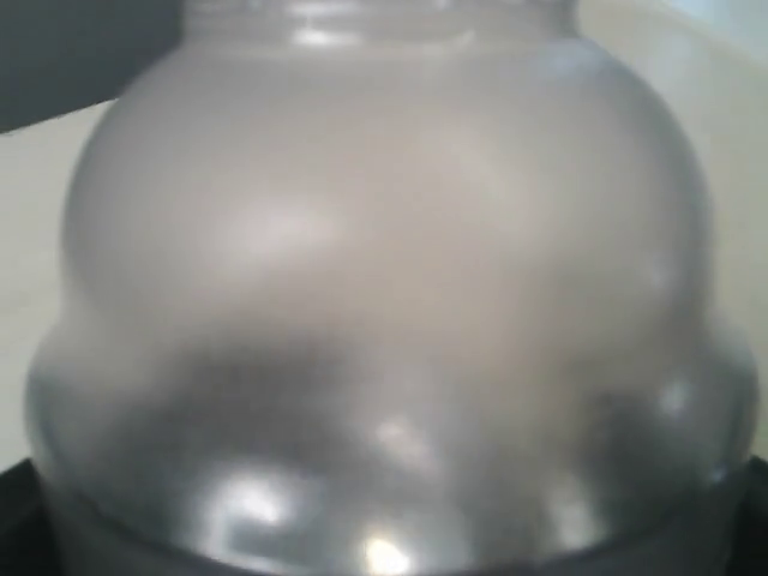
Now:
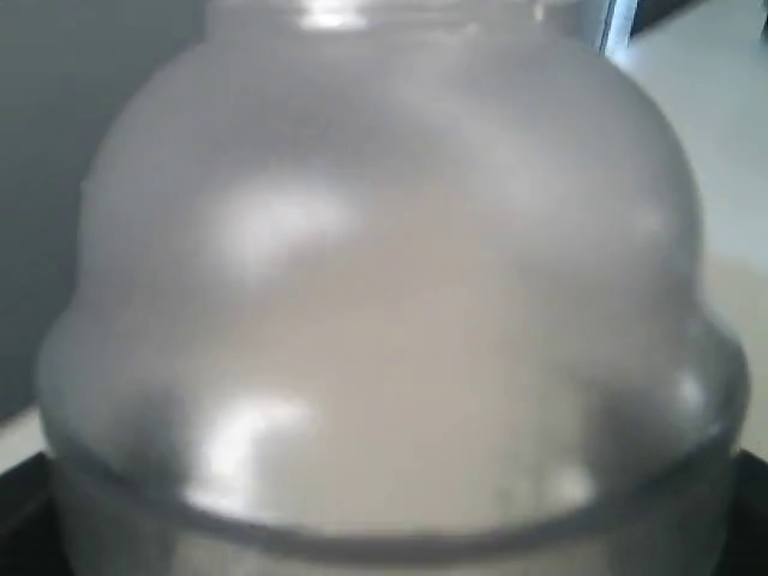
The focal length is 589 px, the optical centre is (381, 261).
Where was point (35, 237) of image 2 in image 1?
out of view
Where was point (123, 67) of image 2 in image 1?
out of view
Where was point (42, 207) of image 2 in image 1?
out of view
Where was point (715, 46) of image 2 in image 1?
out of view
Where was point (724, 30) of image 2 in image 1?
out of view
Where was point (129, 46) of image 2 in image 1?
out of view
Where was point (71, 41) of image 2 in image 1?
out of view
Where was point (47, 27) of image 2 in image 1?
out of view
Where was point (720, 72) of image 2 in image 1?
out of view
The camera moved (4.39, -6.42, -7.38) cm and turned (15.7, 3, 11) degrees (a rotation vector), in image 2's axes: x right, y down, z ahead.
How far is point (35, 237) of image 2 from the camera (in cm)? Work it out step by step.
Match in image 1: out of view, so can't triangulate
Depth by eye ≈ 81.7 cm
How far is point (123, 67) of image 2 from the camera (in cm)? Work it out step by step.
Match in image 1: out of view, so can't triangulate
Depth by eye ≈ 83.8 cm
